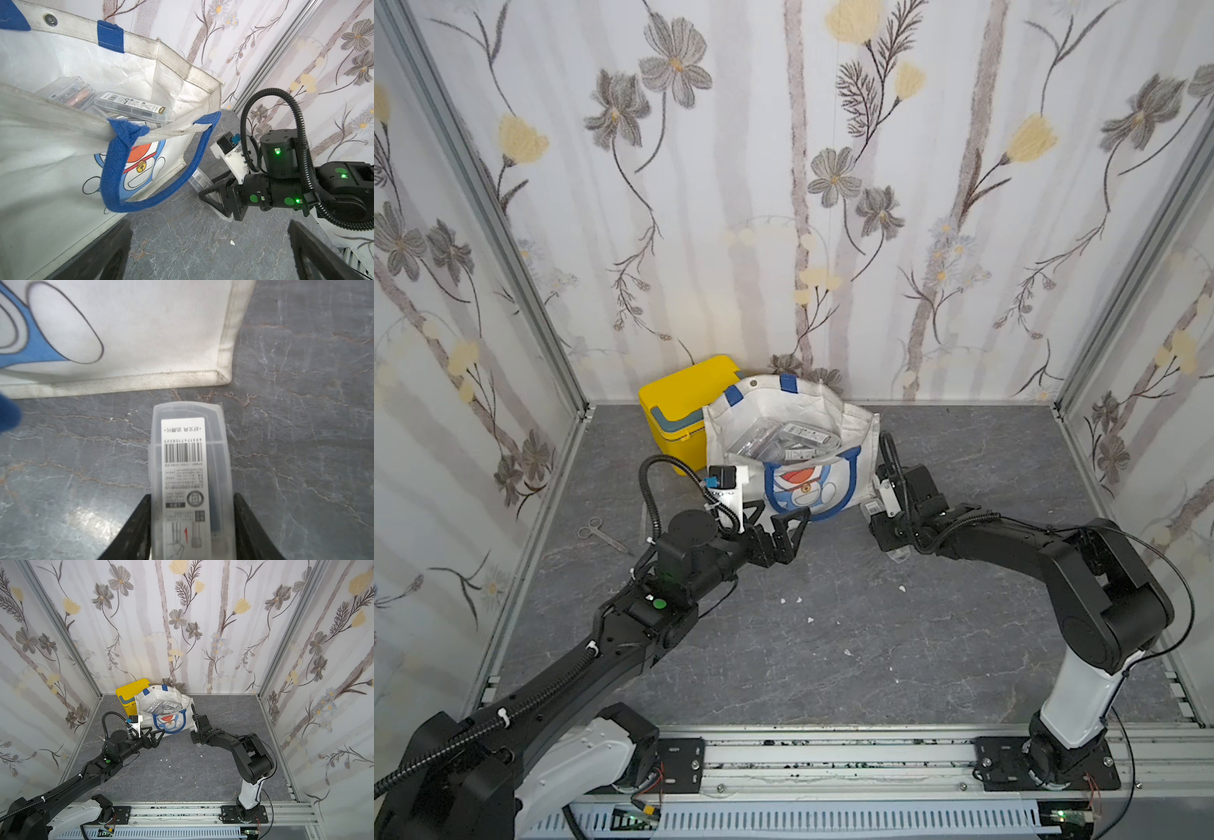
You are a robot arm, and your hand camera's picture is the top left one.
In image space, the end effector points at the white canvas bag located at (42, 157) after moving up.
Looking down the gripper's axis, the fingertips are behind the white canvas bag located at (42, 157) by 36 millimetres.
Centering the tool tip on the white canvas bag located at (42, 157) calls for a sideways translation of 125 millimetres to the left.
